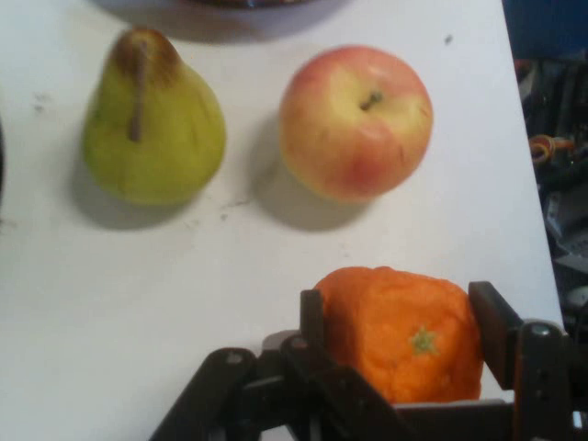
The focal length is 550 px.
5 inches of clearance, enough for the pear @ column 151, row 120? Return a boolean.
true
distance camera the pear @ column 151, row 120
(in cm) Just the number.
24.9
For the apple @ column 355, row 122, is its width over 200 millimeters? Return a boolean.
false
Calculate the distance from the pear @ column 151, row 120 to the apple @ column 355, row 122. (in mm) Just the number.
94
